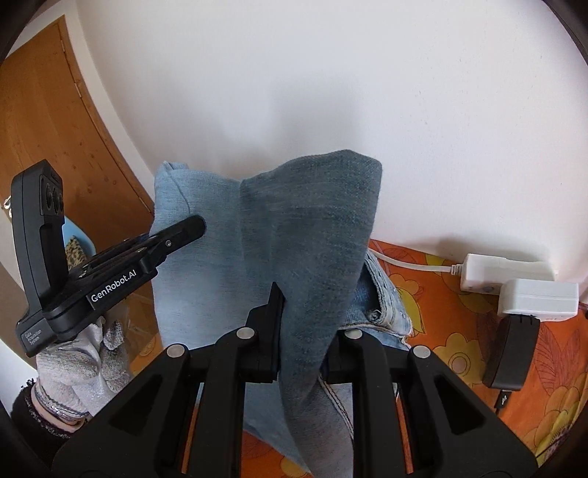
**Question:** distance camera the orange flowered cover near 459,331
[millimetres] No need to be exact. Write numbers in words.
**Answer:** one hundred seventy-two millimetres

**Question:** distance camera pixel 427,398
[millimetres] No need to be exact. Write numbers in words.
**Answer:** forty-two millimetres

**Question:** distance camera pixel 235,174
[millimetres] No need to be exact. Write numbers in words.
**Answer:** four hundred thirty-three millimetres

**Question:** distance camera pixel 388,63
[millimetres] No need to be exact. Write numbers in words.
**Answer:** one hundred twenty-seven millimetres

